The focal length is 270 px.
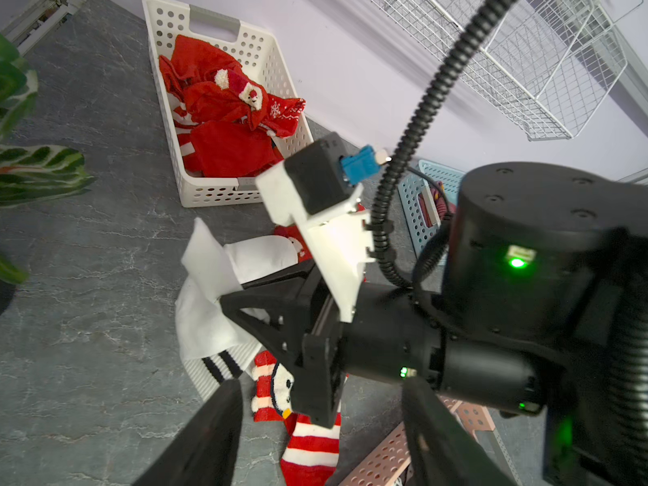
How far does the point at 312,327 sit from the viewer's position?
0.473 feet

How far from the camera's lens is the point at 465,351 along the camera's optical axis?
0.436ft

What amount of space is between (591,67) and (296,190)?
635 mm

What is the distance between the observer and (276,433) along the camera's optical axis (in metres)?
0.346

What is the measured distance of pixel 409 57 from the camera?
50.8cm

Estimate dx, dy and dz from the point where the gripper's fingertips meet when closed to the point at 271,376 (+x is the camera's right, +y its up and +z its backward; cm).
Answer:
(-6.4, -10.8, -24.7)

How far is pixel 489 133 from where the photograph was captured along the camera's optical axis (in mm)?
628

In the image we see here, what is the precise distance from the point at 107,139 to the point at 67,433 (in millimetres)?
322

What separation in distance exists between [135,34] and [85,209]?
0.311 m

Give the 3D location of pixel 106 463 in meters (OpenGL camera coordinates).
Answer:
(-0.210, -0.199, -0.259)

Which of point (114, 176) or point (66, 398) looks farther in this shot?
point (114, 176)

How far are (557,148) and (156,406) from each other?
881 mm

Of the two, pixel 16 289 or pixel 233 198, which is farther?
pixel 233 198

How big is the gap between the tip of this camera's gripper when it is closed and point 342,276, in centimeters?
5.5

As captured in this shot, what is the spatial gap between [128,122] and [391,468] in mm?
557

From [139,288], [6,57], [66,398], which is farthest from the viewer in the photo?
[139,288]

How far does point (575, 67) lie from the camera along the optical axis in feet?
1.575

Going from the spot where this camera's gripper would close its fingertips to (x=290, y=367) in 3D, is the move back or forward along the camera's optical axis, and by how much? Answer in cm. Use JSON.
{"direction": "forward", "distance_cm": 5.9}

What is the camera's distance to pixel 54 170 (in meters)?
0.142

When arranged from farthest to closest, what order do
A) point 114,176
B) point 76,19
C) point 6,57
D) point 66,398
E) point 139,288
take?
point 76,19, point 114,176, point 139,288, point 66,398, point 6,57

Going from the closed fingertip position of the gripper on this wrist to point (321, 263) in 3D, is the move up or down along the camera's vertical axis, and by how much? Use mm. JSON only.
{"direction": "up", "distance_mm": 40}

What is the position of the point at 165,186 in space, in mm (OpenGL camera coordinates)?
(-223, 75, -378)

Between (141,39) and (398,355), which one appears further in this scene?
(141,39)

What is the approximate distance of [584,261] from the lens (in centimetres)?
9.2

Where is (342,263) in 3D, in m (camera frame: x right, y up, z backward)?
(0.009, -0.010, -0.137)

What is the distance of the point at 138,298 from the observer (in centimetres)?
31.6
